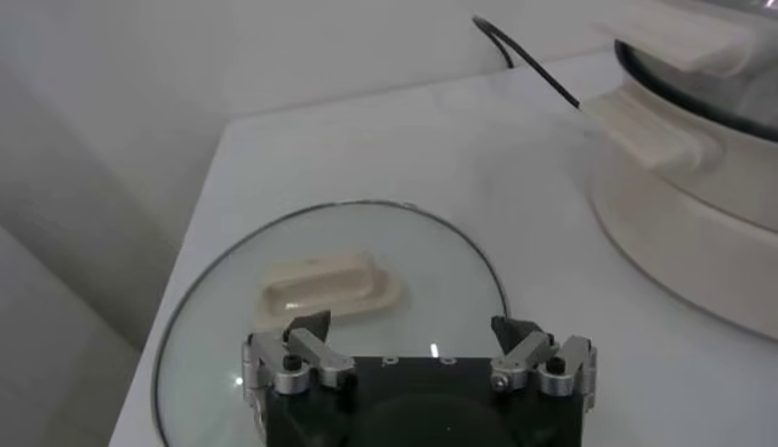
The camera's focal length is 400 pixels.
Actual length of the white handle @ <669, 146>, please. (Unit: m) 0.08 metres.
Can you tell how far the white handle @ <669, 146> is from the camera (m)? 0.23 metres.
